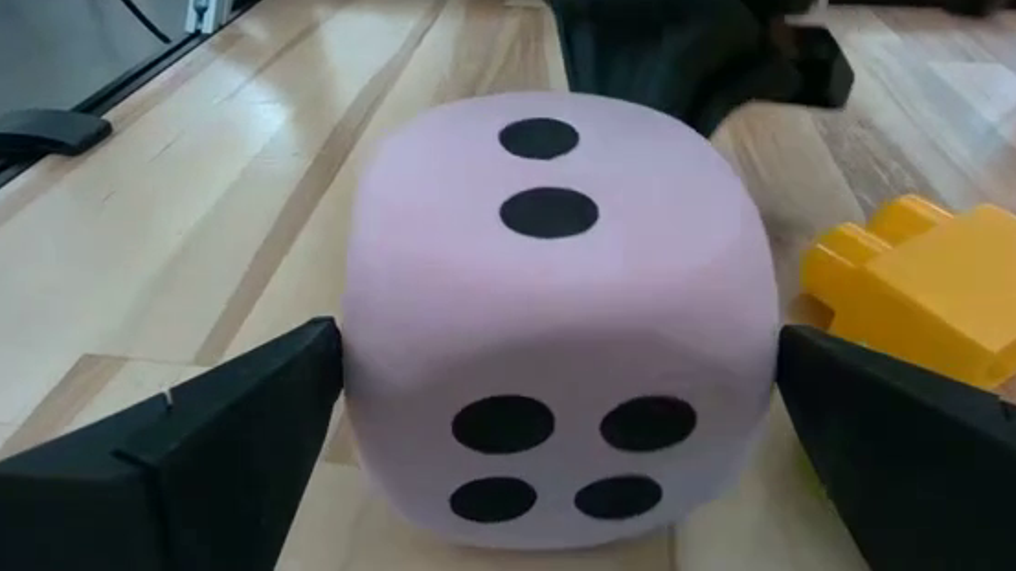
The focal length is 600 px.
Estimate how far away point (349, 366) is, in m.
0.10
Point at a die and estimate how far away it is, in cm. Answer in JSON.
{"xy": [561, 300], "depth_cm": 9.1}
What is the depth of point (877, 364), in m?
0.09
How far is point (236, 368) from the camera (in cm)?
8.3
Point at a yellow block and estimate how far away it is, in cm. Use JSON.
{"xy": [956, 291], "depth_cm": 15.9}
